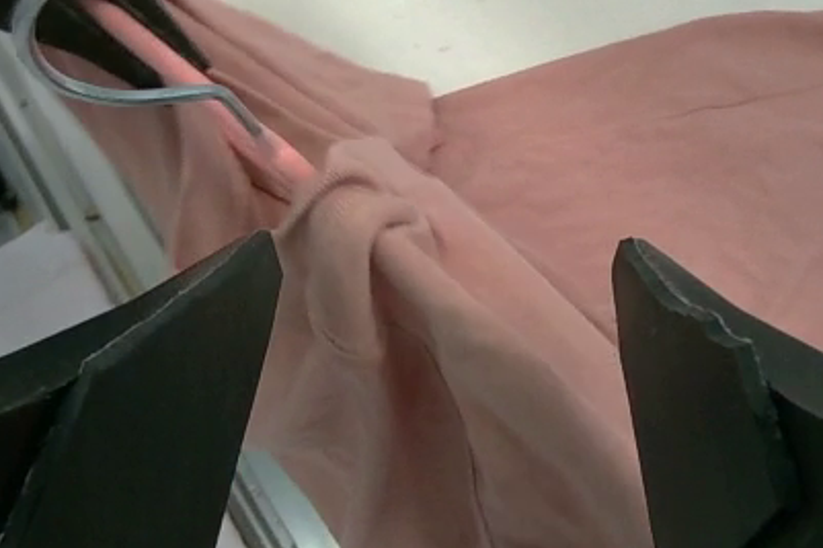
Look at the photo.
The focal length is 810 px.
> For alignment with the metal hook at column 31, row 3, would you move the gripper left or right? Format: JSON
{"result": "left"}
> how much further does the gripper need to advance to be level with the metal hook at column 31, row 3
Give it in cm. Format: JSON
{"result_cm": 6.7}
